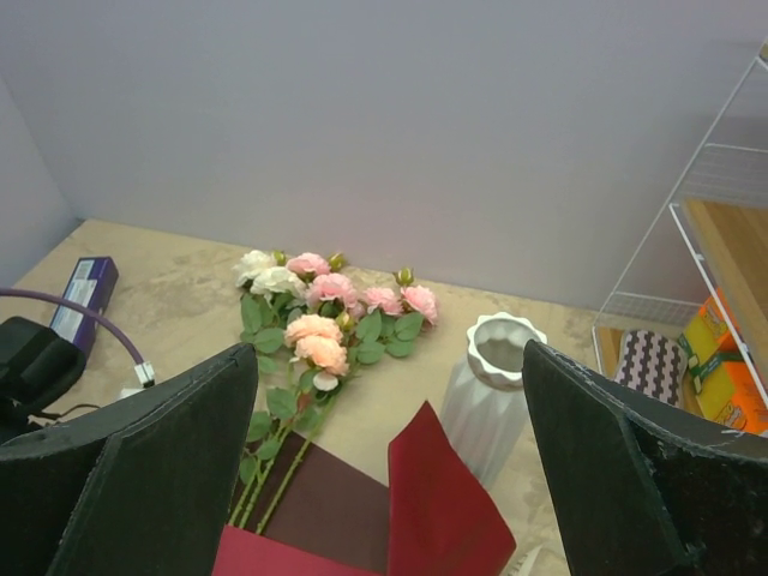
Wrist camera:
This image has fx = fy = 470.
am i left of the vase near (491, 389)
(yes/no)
yes

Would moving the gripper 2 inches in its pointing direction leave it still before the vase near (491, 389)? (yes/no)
yes

